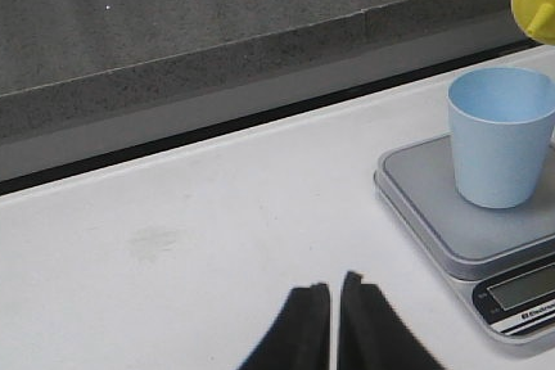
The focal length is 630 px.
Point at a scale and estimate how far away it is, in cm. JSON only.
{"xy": [551, 267], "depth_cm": 43.1}
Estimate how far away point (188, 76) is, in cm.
58.6
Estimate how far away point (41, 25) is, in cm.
65.4
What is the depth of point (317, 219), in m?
0.523
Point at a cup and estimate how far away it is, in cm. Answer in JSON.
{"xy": [502, 107], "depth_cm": 46.1}
